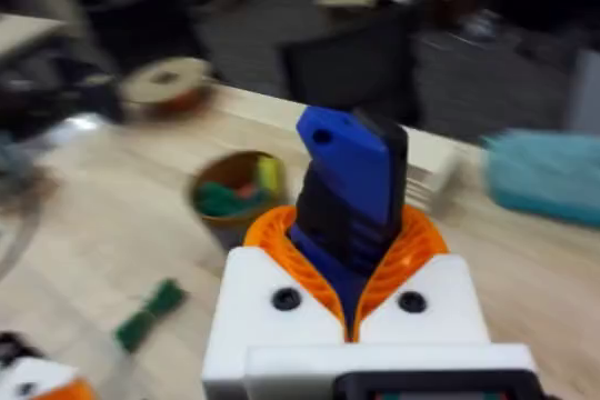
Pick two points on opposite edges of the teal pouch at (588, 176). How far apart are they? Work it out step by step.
Real span ≈ 12.5 cm
Edges: (580, 223), (595, 137)
Span in pixels = sqrt((595 - 580)^2 + (223 - 137)^2) = 87 px
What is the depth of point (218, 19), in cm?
438.5
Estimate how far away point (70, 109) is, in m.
1.050
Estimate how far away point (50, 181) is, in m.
0.828
